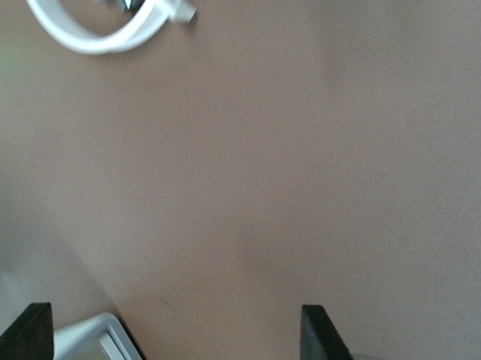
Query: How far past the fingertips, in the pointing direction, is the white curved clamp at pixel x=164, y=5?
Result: 5.3 inches
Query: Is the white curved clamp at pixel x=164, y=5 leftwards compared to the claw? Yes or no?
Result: yes
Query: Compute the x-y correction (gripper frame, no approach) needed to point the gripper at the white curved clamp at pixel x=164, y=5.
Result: 0.6 inches to the left, then 6.3 inches up
